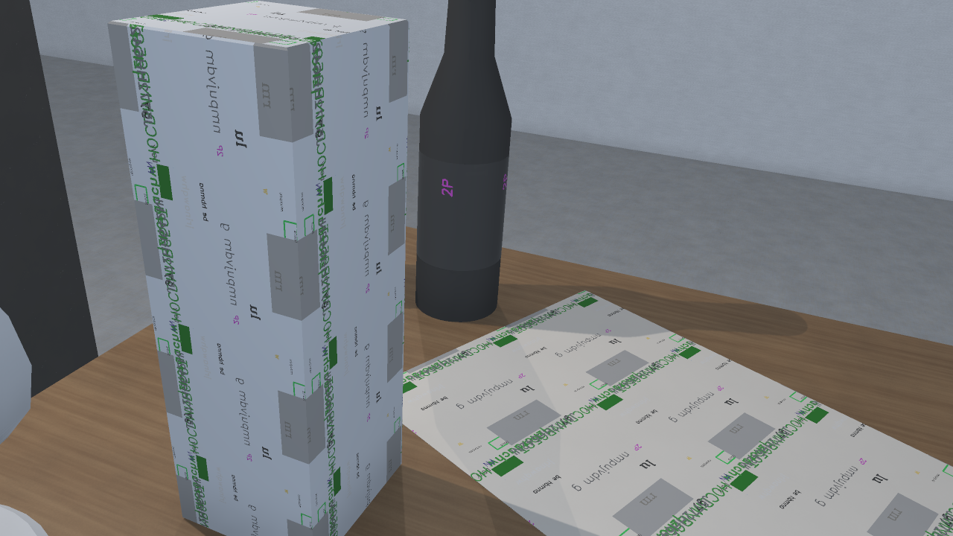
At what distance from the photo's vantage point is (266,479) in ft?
1.03

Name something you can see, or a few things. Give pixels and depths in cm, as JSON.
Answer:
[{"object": "box", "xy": [272, 253], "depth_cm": 26.3}]

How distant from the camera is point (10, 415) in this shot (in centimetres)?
25.9

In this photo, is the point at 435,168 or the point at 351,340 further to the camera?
the point at 435,168

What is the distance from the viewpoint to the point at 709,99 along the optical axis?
285.5 centimetres

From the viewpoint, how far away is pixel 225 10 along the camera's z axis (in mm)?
288

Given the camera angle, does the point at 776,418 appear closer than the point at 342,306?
No

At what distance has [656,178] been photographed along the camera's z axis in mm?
2731

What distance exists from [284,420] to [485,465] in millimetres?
135

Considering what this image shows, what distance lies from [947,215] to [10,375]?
9.526 feet

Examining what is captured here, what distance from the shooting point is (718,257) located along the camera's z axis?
6.998 feet

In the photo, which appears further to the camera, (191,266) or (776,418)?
(776,418)

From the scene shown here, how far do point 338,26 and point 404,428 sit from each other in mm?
230

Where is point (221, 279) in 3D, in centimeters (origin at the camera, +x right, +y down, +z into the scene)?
(-9.4, 0.4, 27.8)

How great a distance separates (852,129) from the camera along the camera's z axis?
107.07 inches

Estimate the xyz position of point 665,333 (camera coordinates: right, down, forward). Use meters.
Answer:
(0.132, 0.046, 0.528)

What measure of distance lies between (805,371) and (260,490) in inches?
13.97

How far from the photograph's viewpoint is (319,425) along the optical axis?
30.0 cm
